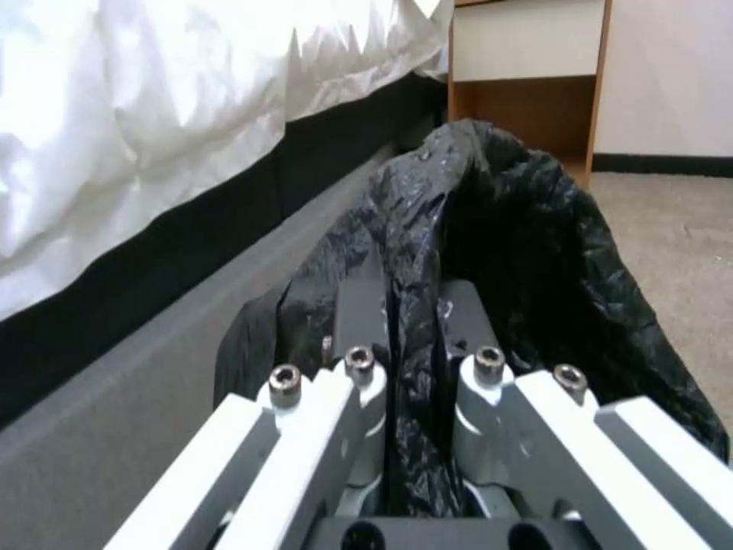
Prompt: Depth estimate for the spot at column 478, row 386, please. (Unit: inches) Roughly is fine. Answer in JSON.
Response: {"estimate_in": 3}

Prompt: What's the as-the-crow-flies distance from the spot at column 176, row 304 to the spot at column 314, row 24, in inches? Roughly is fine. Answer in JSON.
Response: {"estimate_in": 14}

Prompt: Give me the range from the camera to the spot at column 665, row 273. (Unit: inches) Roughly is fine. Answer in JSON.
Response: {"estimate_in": 31}

